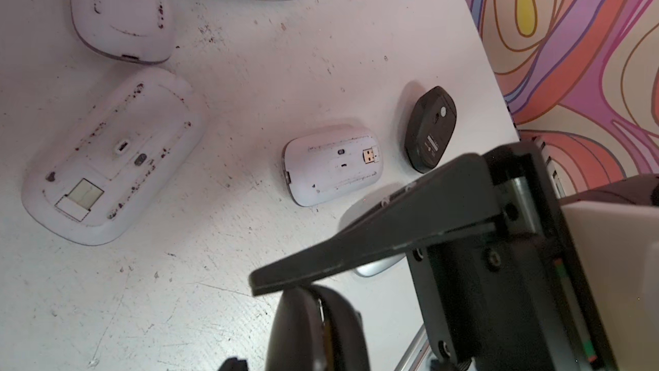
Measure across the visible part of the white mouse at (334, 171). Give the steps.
Real size ≈ 5.5 cm
Endpoints: (324, 131), (341, 195)
Apparent size = √((341 − 324)² + (195 − 131)²) = 66 px
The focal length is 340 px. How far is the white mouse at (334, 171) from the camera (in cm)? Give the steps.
Depth = focal length × real size / apparent size = 340 × 5.5 / 66 = 28.3 cm
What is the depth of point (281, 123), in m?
0.300
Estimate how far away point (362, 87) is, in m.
0.361
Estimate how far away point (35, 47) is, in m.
0.204
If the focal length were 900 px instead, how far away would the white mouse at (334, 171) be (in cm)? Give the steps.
Depth = focal length × real size / apparent size = 900 × 5.5 / 66 = 75.0 cm
